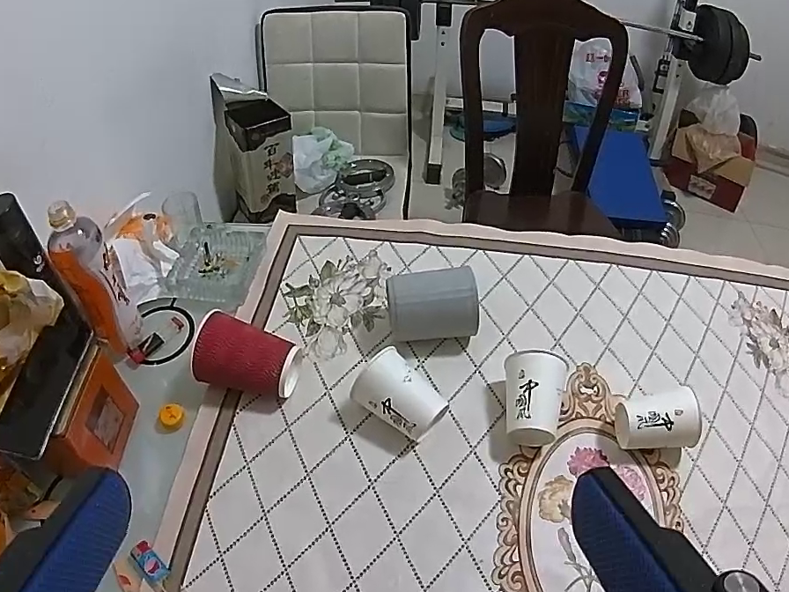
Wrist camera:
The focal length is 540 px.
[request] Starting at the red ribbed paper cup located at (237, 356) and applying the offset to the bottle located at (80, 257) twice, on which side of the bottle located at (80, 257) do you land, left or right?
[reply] left
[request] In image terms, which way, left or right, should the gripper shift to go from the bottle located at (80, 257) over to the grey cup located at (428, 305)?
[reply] right
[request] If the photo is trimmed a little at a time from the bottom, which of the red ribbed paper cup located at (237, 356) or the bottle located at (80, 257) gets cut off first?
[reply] the red ribbed paper cup
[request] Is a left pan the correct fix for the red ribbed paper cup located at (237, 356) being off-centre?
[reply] yes
